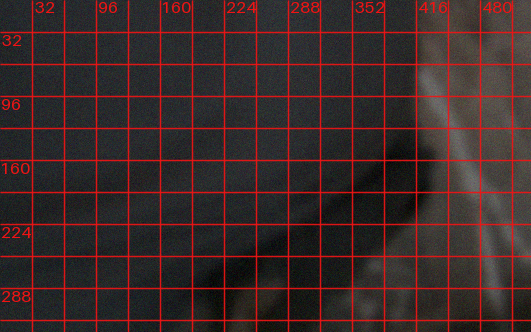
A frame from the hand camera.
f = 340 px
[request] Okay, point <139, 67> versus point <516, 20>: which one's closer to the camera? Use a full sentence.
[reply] Checking point <139, 67> against point <516, 20>, the one with less depth is point <139, 67>.
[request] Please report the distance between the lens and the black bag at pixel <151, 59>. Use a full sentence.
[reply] The black bag at pixel <151, 59> appears at a camera distance of 11.4 centimetres.
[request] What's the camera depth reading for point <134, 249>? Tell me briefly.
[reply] Point <134, 249> sits 9.7 centimetres from the camera.
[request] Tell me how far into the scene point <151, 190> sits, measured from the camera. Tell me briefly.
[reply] Point <151, 190> has a depth from the camera of 10.0 centimetres.
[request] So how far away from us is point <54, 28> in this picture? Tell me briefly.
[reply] The camera is separated from point <54, 28> by 11.3 centimetres.
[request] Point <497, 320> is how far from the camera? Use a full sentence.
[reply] As far as I can tell, point <497, 320> is 13.1 centimetres from the camera.
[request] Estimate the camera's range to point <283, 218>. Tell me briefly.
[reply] The depth of point <283, 218> is 10.4 centimetres.
